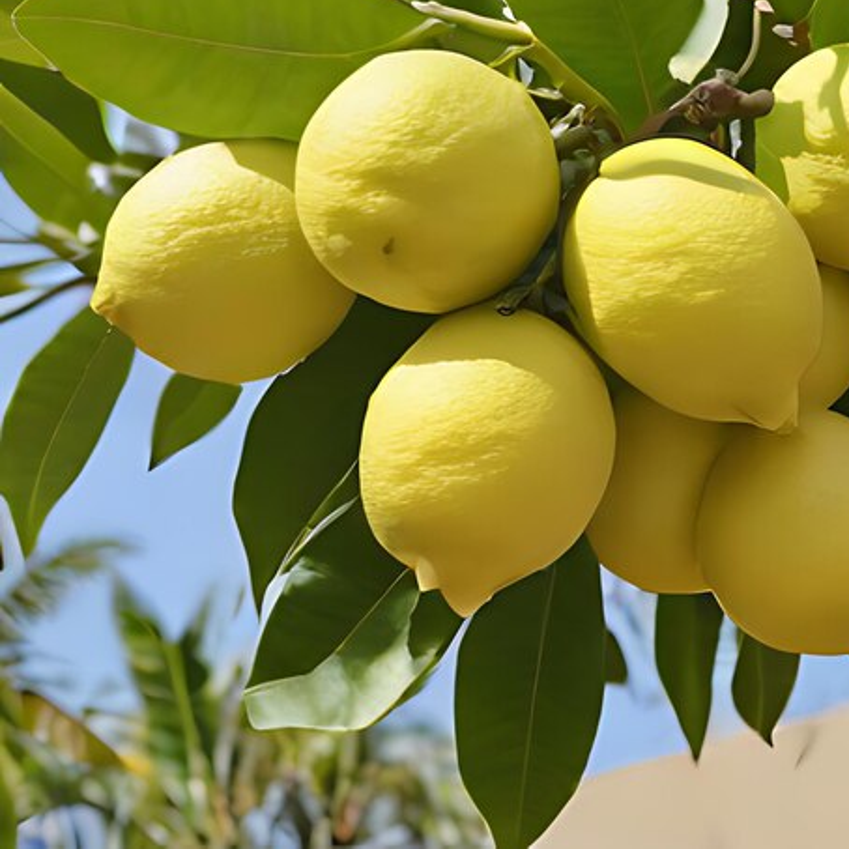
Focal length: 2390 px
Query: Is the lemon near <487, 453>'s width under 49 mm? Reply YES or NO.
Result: NO
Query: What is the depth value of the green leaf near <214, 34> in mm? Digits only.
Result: 668
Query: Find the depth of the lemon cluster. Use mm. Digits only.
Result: 616
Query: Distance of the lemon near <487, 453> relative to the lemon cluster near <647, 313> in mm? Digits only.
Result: 55
